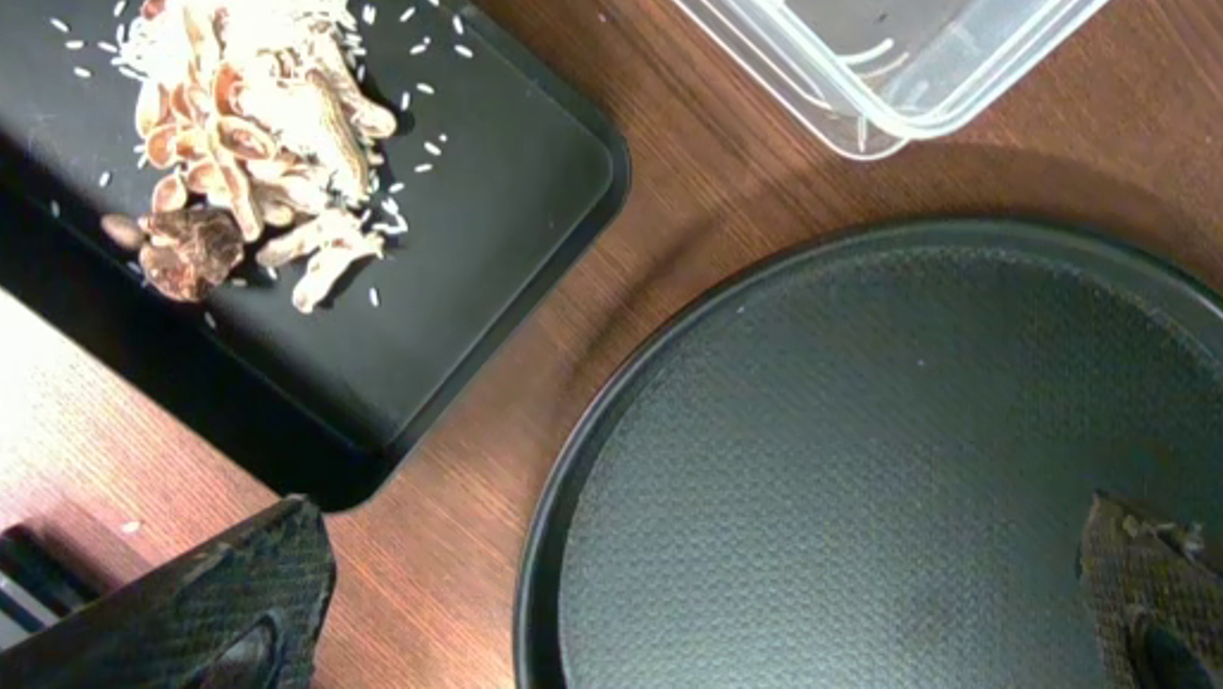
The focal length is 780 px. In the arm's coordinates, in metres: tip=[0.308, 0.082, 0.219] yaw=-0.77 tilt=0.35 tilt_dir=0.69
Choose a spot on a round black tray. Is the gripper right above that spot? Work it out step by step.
Round black tray: pixel (950, 449)
Going straight down, the gripper lands at: (689, 284)
Offset right in the picture ≈ 0.114 m
Offset up in the picture ≈ -0.070 m
Picture right, in the arm's axes = (cos(yaw), sin(yaw)) = (cos(-0.77), sin(-0.77)) = (0.718, -0.696)
Picture up, in the arm's axes = (-sin(yaw), cos(yaw)) = (0.696, 0.718)
Move = offset right * picture right + offset up * picture up = 0.114 * (0.718, -0.696) + (-0.070) * (0.696, 0.718) = (0.033, -0.130) m
New position = tip + move = (0.308, 0.082) + (0.033, -0.130) = (0.341, -0.048) m
Distance to move = sqrt(0.033^2 + (-0.130)^2) = 0.134 m
Lined up (within 0.02 m)? 0.134 >= 0.02, so no
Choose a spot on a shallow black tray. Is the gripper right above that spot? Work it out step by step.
Shallow black tray: pixel (497, 237)
Going straight down, the gripper lands at: (689, 284)
Offset right in the picture ≈ -0.077 m
Offset up in the picture ≈ 0.020 m
Picture right, in the arm's axes = (cos(yaw), sin(yaw)) = (cos(-0.77), sin(-0.77)) = (0.718, -0.696)
Picture up, in the arm's axes = (-sin(yaw), cos(yaw)) = (0.696, 0.718)
Move = offset right * picture right + offset up * picture up = -0.077 * (0.718, -0.696) + 0.020 * (0.696, 0.718) = (-0.041, 0.068) m
New position = tip + move = (0.308, 0.082) + (-0.041, 0.068) = (0.267, 0.150) m
Distance to move = sqrt((-0.041)^2 + 0.068^2) = 0.079 m
Lined up (within 0.02 m)? 0.079 >= 0.02, so no
